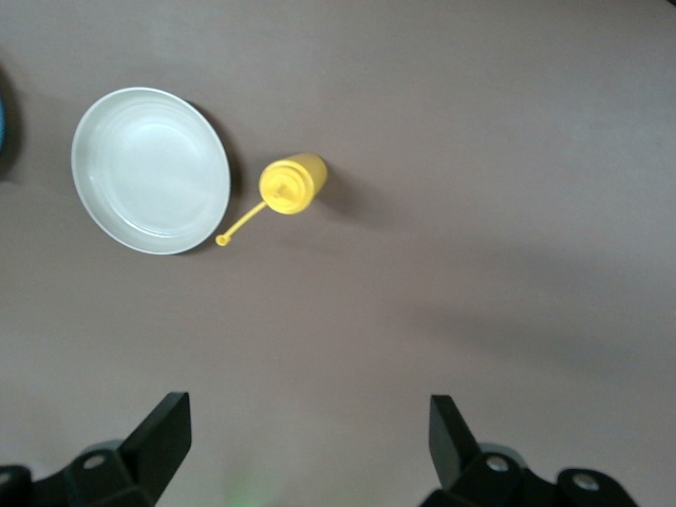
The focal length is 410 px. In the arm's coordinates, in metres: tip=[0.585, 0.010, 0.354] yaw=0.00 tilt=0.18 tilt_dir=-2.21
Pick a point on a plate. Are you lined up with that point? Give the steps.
Plate: at (149, 161)
Going straight down, the gripper lands at: (359, 230)
Error right in the picture ≈ -0.260 m
Error up in the picture ≈ 0.086 m
Picture right, in the arm's axes = (cos(yaw), sin(yaw)) = (cos(0.00), sin(0.00)) = (1.000, 0.000)
Picture up, in the arm's axes = (-sin(yaw), cos(yaw)) = (0.000, 1.000)
Move = error right × picture right + error up × picture up = -0.260 × (1.000, 0.000) + 0.086 × (0.000, 1.000) = (-0.260, 0.086) m
New position = tip + move = (0.585, 0.010) + (-0.260, 0.086) = (0.325, 0.096) m
Distance to move = √((-0.260)² + 0.086²) = 0.274 m
Lined up (within 0.02 m)? 0.274 ≥ 0.02, so no
